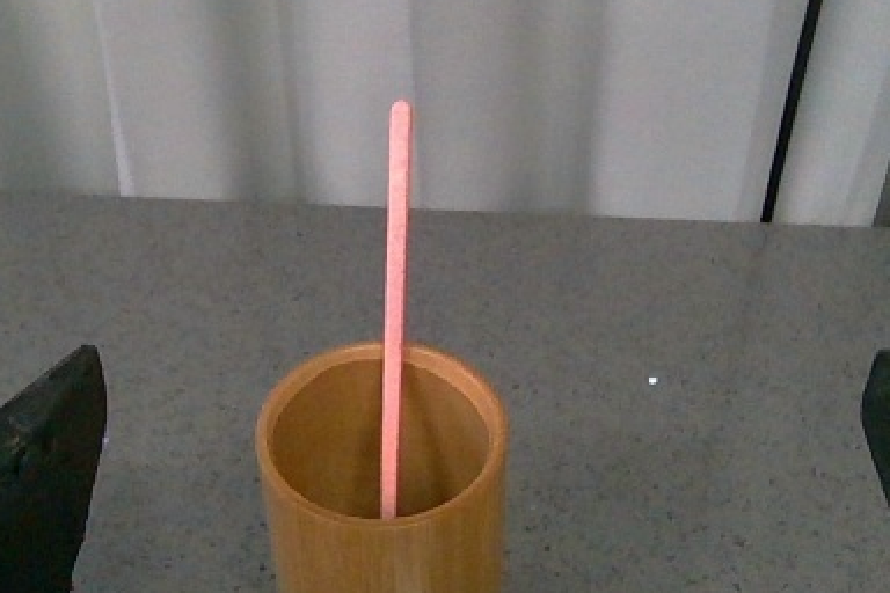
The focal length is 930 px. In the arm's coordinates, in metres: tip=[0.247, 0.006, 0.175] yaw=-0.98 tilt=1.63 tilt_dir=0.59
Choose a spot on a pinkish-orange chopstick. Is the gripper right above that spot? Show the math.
Pinkish-orange chopstick: at (392, 350)
Where the gripper would land: below the picture
Gap right in the picture ≈ -0.011 m
Gap up in the picture ≈ 0.177 m
Picture right, in the arm's axes = (cos(yaw), sin(yaw)) = (cos(-0.98), sin(-0.98)) = (0.557, -0.830)
Picture up, in the arm's axes = (-sin(yaw), cos(yaw)) = (0.830, 0.557)
Move = gap right · picture right + gap up · picture up = -0.011 · (0.557, -0.830) + 0.177 · (0.830, 0.557) = (0.141, 0.108) m
Goal = tip + move = (0.247, 0.006) + (0.141, 0.108) = (0.388, 0.114) m
Distance to move = √(0.141² + 0.108²) = 0.178 m
Lined up (within 0.02 m)? 0.178 ≥ 0.02, so no
